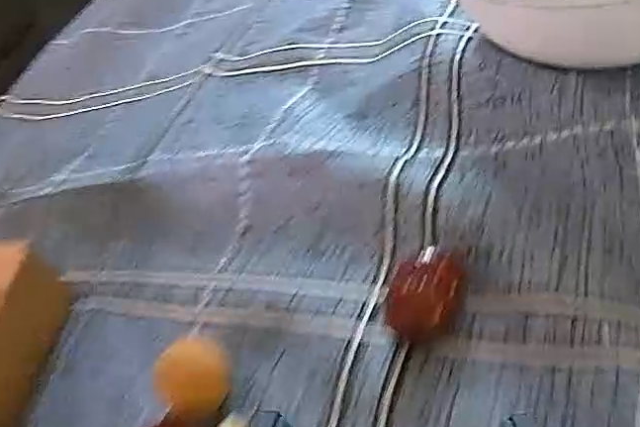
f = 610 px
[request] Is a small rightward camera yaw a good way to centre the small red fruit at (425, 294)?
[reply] yes
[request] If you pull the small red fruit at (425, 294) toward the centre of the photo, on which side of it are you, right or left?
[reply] left
